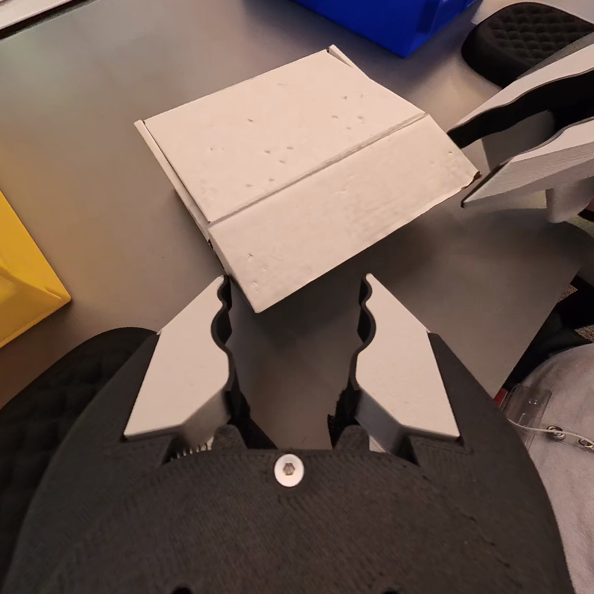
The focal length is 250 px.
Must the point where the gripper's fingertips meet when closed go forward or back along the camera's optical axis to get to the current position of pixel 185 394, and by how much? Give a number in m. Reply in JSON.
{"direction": "back", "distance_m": 0.083}

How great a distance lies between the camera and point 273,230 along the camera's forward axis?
126 millimetres

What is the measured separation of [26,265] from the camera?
0.149 metres

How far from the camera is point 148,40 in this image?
277 millimetres

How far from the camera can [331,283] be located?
0.184 metres

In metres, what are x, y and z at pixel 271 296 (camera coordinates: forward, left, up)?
(0.119, 0.012, 0.000)

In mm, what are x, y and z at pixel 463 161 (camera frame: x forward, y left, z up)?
(146, -97, 79)

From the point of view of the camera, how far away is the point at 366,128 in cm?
14.8

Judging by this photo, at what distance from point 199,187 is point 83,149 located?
18.0 centimetres

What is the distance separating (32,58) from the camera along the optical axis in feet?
0.868

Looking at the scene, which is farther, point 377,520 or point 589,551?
point 589,551

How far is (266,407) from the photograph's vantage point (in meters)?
0.155

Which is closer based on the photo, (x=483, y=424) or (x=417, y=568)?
(x=417, y=568)

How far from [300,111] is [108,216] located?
168mm

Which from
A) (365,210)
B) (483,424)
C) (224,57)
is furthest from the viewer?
(224,57)

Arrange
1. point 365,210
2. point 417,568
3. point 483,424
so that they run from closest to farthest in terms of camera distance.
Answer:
point 417,568 → point 483,424 → point 365,210

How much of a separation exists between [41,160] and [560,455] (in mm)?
481

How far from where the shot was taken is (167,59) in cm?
26.7

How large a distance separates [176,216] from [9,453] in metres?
0.171

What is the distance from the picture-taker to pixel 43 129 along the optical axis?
23.1cm

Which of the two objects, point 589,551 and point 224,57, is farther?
point 224,57

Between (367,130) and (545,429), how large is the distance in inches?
10.38

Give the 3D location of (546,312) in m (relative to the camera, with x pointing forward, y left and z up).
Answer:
(0.177, -0.177, -0.011)

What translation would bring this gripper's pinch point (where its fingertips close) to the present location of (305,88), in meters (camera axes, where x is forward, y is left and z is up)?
(0.014, -0.006, 0.125)

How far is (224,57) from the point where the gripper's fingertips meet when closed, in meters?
0.283

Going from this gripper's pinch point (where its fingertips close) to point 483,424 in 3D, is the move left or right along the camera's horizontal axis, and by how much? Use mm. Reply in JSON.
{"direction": "right", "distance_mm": 47}

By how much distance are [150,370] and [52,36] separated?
43.6cm
